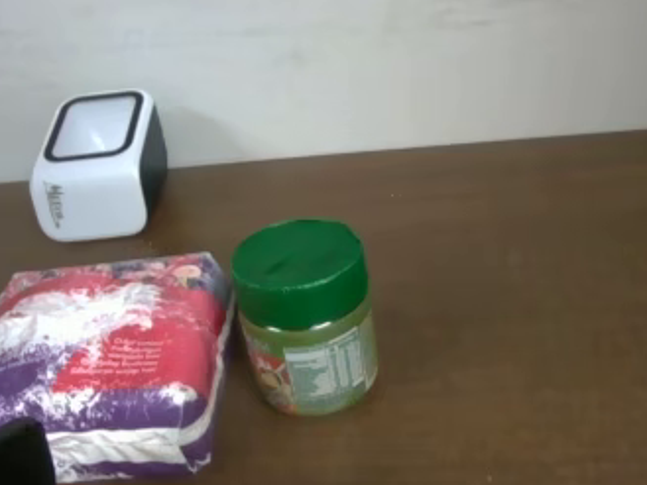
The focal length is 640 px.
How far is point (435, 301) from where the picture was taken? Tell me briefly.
41 cm, roughly.
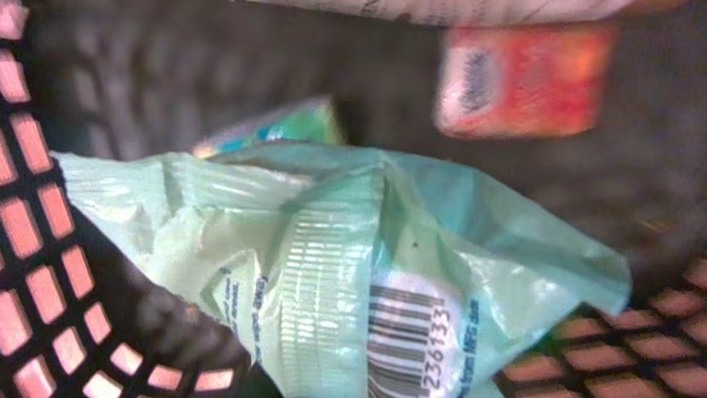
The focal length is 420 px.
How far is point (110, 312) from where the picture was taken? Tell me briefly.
22 cm, roughly.
